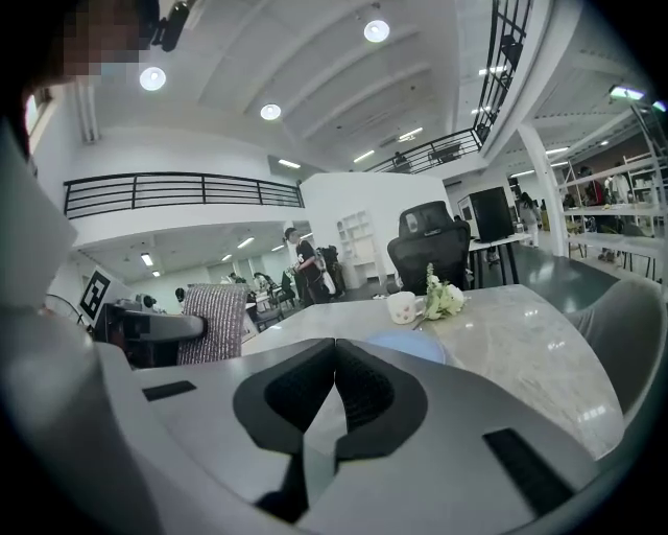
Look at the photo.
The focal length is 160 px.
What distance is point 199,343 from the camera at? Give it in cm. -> 13.4
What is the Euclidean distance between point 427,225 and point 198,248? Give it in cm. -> 509.0
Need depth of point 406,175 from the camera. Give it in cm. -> 332.7
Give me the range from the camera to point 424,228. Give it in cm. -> 83.0
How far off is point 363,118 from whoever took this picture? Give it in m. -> 4.117
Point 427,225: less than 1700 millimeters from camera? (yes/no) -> yes
